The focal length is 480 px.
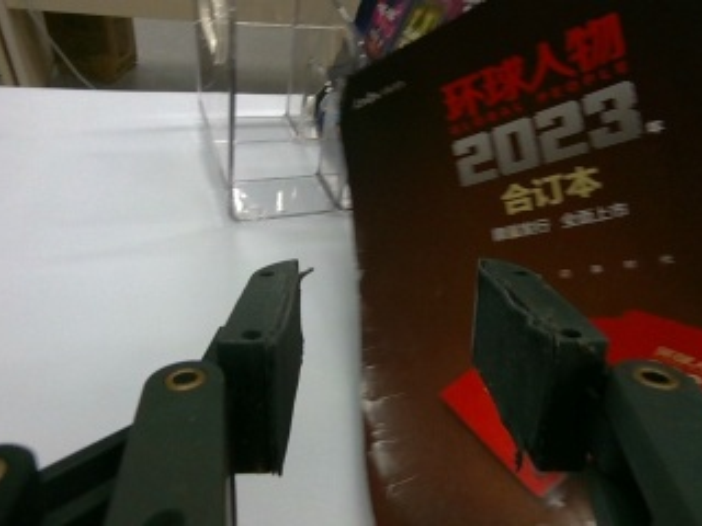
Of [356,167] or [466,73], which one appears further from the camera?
[356,167]

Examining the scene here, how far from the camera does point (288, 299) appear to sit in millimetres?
86

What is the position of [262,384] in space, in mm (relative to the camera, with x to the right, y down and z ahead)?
(-13, 18, 71)

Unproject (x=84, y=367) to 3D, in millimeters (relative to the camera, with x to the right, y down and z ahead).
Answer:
(-132, 52, 233)

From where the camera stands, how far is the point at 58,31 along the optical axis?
162.5 cm

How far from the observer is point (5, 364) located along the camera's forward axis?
22.7cm

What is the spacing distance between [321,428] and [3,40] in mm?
1660

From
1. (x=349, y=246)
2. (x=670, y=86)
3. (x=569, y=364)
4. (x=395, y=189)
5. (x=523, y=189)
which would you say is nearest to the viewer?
(x=569, y=364)

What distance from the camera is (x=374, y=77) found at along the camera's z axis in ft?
0.83

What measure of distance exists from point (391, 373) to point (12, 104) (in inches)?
15.04

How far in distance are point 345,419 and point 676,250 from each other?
16.2cm

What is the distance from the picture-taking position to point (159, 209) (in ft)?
1.07

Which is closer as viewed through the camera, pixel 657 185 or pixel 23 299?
pixel 657 185

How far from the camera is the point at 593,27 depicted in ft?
0.62

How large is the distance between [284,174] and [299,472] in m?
0.24

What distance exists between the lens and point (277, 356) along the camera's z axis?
0.240 feet

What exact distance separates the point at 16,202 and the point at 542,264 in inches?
12.58

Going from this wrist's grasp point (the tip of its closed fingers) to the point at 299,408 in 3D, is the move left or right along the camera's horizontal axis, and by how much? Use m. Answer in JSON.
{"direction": "left", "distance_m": 0.035}

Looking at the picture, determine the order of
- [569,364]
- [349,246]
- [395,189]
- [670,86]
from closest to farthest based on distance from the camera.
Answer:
1. [569,364]
2. [670,86]
3. [395,189]
4. [349,246]

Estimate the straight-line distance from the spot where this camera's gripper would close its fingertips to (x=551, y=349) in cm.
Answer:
4.8

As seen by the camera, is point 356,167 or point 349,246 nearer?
point 356,167

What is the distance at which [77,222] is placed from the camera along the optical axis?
0.30m

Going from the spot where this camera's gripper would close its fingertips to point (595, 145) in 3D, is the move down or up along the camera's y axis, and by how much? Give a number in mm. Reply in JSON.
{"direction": "up", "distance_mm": 56}

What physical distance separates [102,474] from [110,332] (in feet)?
0.69

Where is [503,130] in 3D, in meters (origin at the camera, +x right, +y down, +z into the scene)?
(0.069, -0.060, 0.216)

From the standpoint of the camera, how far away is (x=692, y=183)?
17.6 cm

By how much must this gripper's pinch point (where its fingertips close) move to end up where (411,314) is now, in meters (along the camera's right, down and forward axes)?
(0.021, 0.018, 0.127)
